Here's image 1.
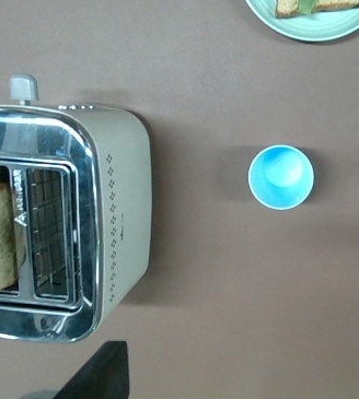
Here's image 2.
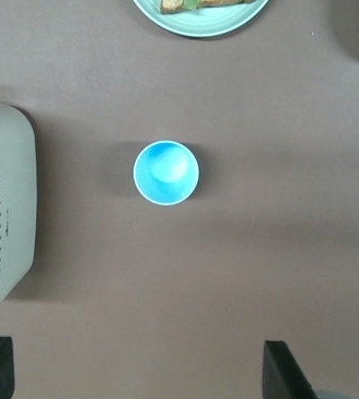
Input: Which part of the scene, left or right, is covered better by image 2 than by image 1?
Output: right
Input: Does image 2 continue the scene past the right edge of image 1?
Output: yes
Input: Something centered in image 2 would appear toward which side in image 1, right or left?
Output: right
